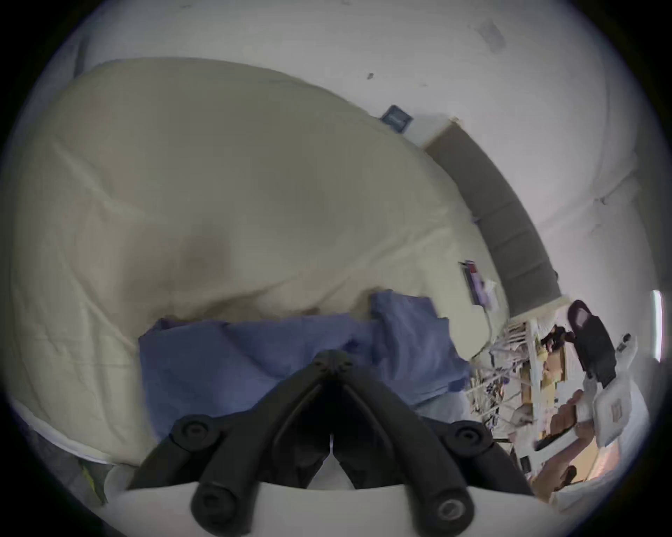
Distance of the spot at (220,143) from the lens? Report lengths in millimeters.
Seen from the camera, the spot at (220,143) lies at a depth of 174 millimeters.
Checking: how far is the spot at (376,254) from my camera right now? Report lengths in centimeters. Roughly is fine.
Measured from the camera, the spot at (376,254) is 24 centimeters away.
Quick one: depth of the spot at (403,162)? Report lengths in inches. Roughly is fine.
From the lens, the spot at (403,162) is about 16 inches away.
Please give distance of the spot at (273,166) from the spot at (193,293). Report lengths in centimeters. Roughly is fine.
Straight-line distance, the spot at (273,166) to the spot at (193,293): 16 centimeters.
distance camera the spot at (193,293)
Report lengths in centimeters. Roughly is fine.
Measured from the camera, the spot at (193,293) is 12 centimeters away.
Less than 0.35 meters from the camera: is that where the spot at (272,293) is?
Yes
